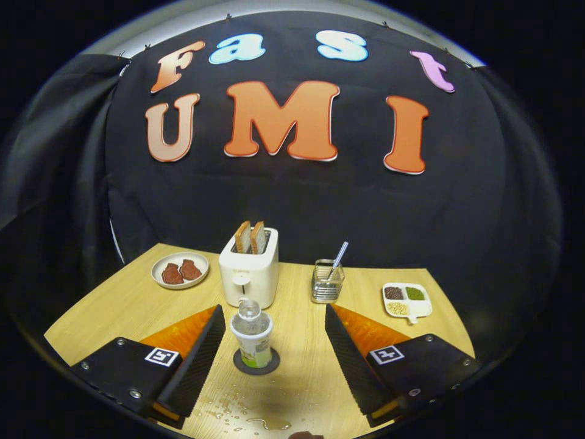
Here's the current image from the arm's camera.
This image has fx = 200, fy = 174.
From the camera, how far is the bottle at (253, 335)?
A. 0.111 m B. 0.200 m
B.
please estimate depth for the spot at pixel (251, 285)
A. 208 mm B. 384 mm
B.
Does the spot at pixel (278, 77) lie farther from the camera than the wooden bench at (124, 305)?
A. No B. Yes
B.
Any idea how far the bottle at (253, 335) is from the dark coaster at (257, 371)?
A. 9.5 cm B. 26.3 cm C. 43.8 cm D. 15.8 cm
D.
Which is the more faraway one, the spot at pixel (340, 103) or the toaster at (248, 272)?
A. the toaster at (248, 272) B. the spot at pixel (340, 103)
B.
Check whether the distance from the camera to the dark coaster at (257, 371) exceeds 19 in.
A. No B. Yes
A.
